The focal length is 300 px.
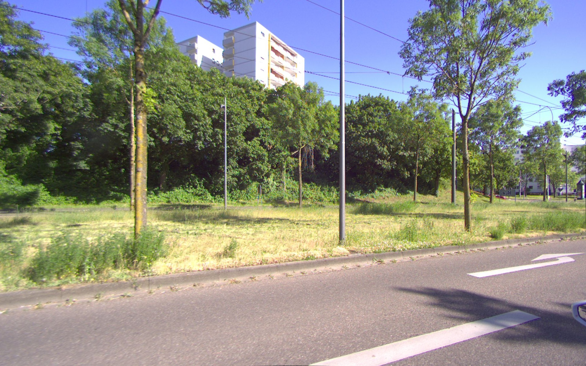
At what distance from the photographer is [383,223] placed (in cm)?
1012

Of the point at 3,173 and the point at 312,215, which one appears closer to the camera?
the point at 312,215

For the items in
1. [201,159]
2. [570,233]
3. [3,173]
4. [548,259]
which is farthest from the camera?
[201,159]

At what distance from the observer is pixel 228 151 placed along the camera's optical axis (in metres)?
26.9

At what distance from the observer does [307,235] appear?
24.0 feet

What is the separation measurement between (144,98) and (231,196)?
23054 millimetres

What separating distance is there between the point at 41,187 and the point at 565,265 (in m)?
27.5

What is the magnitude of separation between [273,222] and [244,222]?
1051mm

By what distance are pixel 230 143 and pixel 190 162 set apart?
22.7 feet

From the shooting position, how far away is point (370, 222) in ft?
36.4

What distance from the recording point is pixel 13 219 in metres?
10.4

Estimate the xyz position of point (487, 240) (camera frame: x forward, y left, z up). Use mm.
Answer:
(8062, -5154, -1417)

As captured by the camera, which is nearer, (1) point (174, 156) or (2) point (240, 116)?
(2) point (240, 116)

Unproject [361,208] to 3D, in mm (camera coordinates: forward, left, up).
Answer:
(17595, -3898, -1322)

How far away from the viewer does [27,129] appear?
25747 millimetres

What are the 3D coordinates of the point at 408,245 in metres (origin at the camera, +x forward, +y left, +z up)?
(6.81, -2.57, -1.31)

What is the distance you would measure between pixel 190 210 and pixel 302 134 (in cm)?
831

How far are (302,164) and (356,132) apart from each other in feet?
27.0

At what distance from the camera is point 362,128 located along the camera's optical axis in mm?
32852

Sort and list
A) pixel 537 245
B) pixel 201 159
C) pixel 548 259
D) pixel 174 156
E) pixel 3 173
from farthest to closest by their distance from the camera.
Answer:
1. pixel 201 159
2. pixel 174 156
3. pixel 3 173
4. pixel 537 245
5. pixel 548 259

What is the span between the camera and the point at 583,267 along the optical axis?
18.8 feet

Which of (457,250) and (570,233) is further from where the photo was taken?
(570,233)

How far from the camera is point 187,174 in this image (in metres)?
27.4
